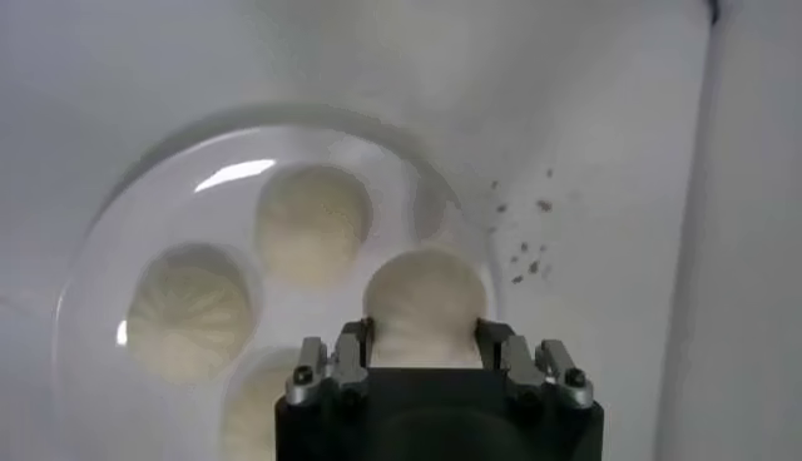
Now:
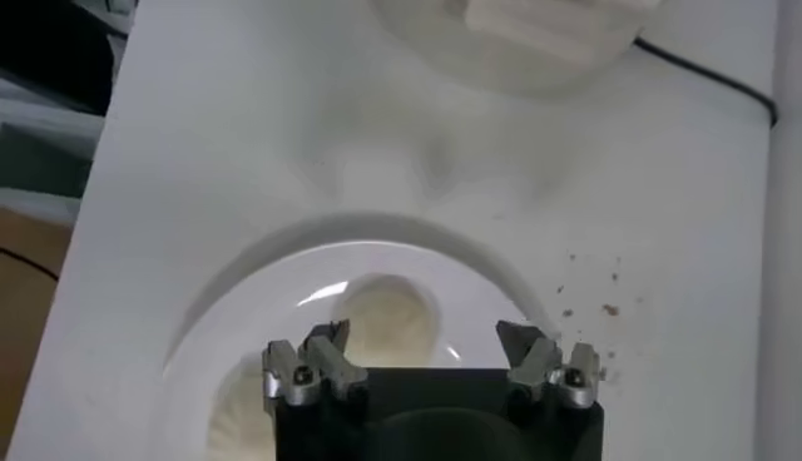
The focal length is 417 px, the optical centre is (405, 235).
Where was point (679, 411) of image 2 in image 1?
[604, 302]
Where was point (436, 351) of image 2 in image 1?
[368, 238]
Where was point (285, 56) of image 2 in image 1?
out of view
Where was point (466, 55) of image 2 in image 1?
out of view
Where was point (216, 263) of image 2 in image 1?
[127, 151]
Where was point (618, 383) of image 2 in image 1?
[548, 277]
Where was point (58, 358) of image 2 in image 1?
out of view
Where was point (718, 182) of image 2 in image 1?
[657, 80]
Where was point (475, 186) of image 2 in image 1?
[409, 75]
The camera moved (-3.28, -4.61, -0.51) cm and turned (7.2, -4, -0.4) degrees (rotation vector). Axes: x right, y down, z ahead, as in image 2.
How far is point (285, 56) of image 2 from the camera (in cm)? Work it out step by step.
Same point in image 1: out of view, so can't triangulate
Estimated depth ≈ 35.3 cm
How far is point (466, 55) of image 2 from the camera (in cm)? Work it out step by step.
Same point in image 1: out of view, so can't triangulate
Estimated depth ≈ 37.5 cm
